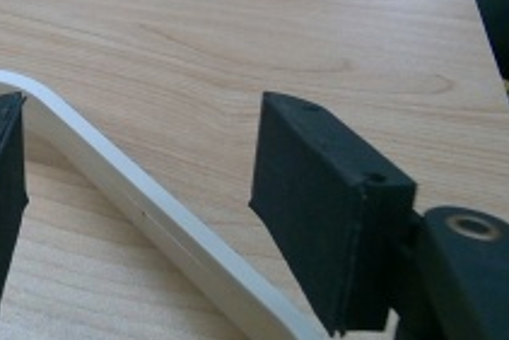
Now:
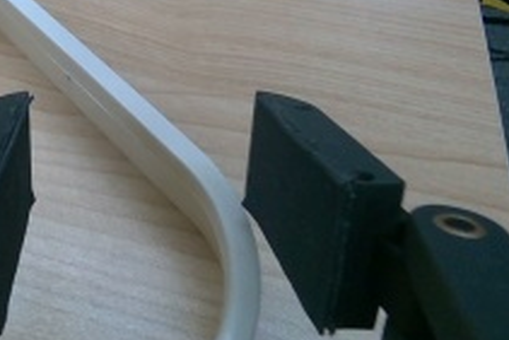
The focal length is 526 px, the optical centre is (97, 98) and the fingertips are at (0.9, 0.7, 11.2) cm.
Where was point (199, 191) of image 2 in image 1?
[277, 325]
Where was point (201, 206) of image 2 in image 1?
out of view
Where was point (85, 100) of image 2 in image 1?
[156, 231]
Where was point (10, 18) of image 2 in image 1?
[74, 145]
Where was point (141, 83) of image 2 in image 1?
[207, 214]
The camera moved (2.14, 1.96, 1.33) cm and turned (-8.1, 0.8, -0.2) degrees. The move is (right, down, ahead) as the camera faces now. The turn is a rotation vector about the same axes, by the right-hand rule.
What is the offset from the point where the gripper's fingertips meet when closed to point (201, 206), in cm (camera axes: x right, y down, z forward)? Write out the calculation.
Same point in image 1: out of view, so can't triangulate
Estimated depth ≈ 13.6 cm
Right of the camera = (x - centre x) · depth / focal length = (201 - 97) · 13.6 / 526 = 2.7 cm
Down from the camera = (y - centre y) · depth / focal length = (206 - 98) · 13.6 / 526 = 2.8 cm
From the fingertips = (right, down, depth) - fingertips = (2.7, 2.8, 13.6) - (0.9, 0.7, 11.2) = (1.8, 2.1, 2.4) cm
Between the fingers? no
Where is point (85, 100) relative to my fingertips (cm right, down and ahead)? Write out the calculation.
Same point in image 1: (156, 231)
Lens distortion: small
With the camera's turn undone = (156, 231) rotated by (8.1, -0.8, 0.2) degrees = (147, 154)
Disparity in x = 147 - 85 = 62 px
Pixels from centre = 147 - 97 = 50 px
Depth = (focal length · move right - pixels from centre · move ahead) / disparity = (526 · 2.14 - 50 · 1.33) / 62 = (1125.64 - 66.5) / 62 = 1059.14 / 62 = 17.1 cm
Right of the camera = (x - centre x) · depth / focal length = (85 - 97) · 17.1 / 526 = -0.4 cm
Down from the camera = (y - centre y) · depth / focal length = (100 - 98) · 17.1 / 526 = 0.1 cm
From the fingertips = (right, down, depth) - fingertips = (-0.4, 0.1, 17.1) - (0.9, 0.7, 11.2) = (-1.3, -0.6, 5.9) cm
Between the fingers? no
